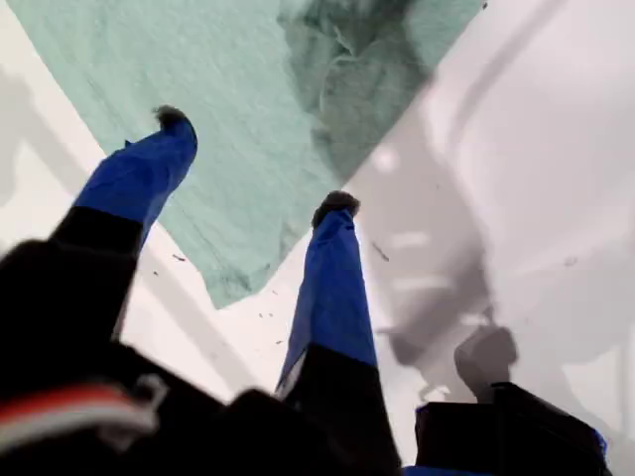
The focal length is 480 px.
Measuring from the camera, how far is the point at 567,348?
262 millimetres

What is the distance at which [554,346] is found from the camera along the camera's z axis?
0.266 metres

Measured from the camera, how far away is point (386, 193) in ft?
0.867

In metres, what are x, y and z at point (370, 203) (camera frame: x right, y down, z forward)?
(0.031, -0.019, 0.272)

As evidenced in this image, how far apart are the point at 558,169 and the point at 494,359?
12.4cm

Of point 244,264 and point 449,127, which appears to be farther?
point 244,264

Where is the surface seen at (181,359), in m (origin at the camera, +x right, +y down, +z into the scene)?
(-0.110, 0.101, 0.405)

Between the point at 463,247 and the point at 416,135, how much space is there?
2.61 inches

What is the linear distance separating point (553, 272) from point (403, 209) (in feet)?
0.263

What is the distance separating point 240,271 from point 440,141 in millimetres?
169

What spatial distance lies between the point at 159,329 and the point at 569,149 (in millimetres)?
323

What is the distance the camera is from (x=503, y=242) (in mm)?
248

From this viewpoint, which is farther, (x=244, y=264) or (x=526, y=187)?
(x=244, y=264)

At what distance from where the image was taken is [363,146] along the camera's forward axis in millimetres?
258

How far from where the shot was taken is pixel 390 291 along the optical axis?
0.968 feet

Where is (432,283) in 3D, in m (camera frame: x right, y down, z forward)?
(0.068, 0.026, 0.280)

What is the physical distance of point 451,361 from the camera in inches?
11.89

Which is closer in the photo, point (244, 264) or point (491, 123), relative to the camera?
point (491, 123)

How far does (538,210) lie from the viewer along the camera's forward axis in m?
0.232

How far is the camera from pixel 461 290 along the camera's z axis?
0.274m

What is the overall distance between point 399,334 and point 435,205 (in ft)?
0.313
